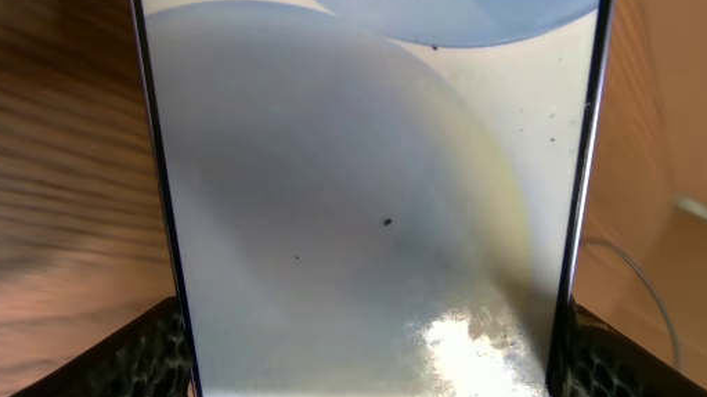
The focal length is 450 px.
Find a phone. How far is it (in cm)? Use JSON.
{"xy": [374, 46], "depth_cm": 7.0}
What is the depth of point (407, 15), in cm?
6.9
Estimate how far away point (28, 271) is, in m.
0.120
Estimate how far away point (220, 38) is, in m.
0.070
